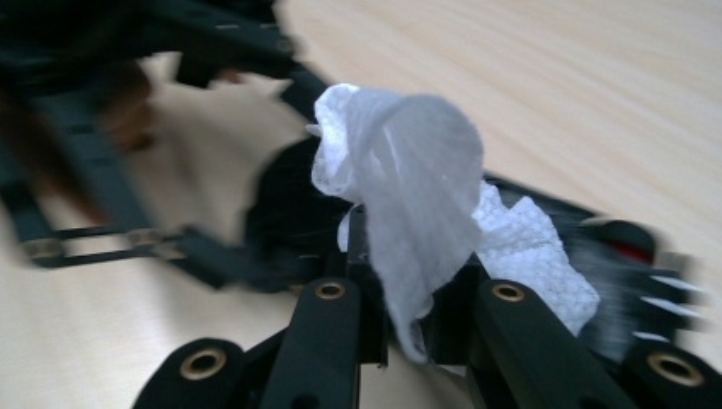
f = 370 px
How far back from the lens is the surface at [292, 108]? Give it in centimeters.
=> 15.3 centimeters
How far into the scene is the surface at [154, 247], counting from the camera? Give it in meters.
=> 0.105 meters
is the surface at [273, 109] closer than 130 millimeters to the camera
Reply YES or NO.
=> NO
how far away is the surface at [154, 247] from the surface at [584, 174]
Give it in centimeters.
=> 18.3 centimeters
